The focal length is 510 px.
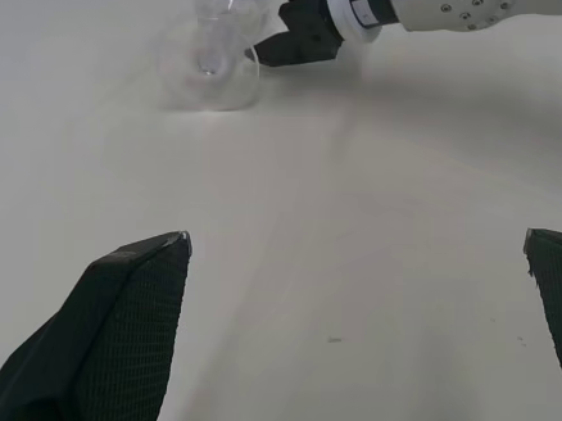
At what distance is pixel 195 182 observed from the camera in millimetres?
309

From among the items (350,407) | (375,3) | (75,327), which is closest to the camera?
(75,327)

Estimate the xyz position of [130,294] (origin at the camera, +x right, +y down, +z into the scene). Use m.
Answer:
(-0.021, 0.012, 0.074)

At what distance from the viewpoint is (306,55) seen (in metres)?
0.36

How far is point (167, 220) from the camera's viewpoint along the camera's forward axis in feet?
0.94

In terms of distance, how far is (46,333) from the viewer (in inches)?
2.59

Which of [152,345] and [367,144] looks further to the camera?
[367,144]

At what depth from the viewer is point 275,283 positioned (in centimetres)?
24.6

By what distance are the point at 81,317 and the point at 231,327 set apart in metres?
0.16

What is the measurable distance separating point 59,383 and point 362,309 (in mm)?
182

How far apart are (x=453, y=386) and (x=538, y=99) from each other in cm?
25.4

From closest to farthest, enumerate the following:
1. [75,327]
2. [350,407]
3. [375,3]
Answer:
[75,327]
[350,407]
[375,3]

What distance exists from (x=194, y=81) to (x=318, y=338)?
22.8cm

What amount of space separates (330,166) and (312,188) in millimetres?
24

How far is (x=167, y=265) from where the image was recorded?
0.300 feet

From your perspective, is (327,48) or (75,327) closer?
(75,327)

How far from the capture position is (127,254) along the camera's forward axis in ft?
0.27

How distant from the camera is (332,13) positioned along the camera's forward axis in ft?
1.02

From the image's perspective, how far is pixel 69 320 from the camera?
2.65 inches

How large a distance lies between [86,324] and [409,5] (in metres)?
0.28

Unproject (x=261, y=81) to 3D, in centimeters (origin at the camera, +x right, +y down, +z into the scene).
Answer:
(-1.5, -10.1, 39.6)

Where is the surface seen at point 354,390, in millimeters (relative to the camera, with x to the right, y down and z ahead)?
(29, 72, 200)

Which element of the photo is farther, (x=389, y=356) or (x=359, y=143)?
(x=359, y=143)
